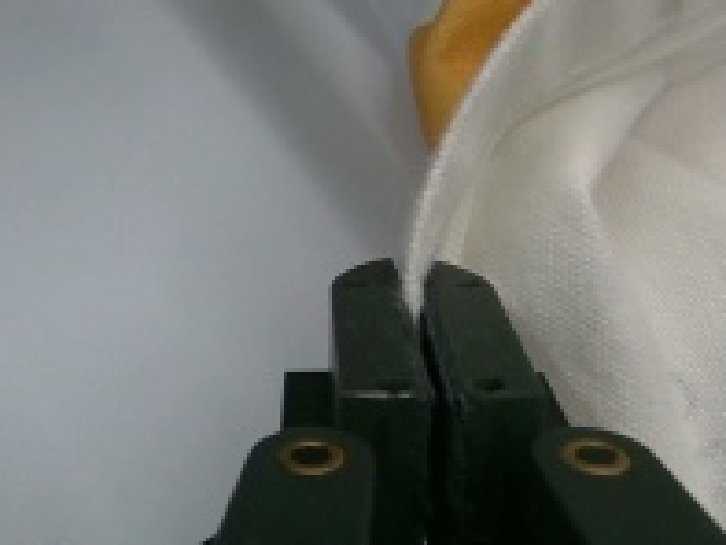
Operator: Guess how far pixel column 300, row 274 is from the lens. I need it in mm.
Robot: 145 mm
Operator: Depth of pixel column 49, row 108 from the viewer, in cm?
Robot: 15.0 cm
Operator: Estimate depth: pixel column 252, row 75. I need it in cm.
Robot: 16.3 cm
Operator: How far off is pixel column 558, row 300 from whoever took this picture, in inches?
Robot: 4.2 in
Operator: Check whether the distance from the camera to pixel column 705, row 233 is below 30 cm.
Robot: yes
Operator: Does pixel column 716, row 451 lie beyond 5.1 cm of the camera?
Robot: yes
